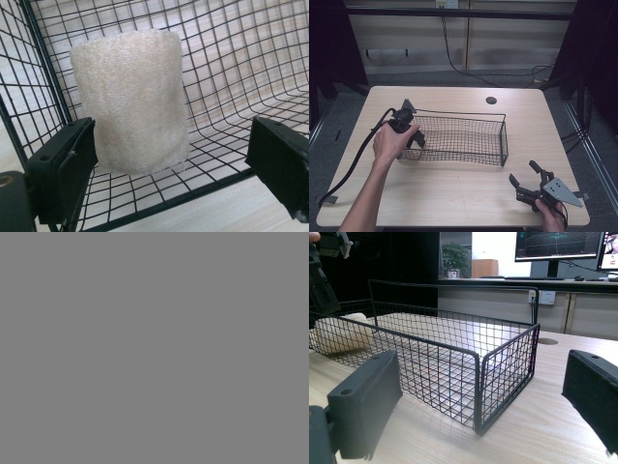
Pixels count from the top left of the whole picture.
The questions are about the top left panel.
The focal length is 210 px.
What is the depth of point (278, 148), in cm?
7.6
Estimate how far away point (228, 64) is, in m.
0.181
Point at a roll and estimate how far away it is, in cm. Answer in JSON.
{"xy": [133, 98], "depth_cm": 10.3}
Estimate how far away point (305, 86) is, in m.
0.198
